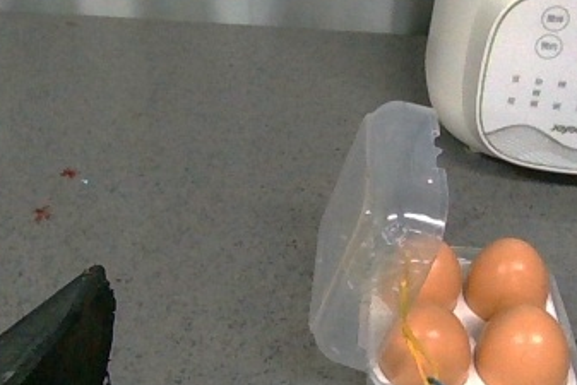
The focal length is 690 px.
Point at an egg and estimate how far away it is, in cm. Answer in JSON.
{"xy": [523, 353], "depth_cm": 30.2}
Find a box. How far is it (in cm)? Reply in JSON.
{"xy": [386, 216], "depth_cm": 25.0}
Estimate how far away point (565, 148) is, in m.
0.48
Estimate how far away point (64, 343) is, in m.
0.08
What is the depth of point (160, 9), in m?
0.74
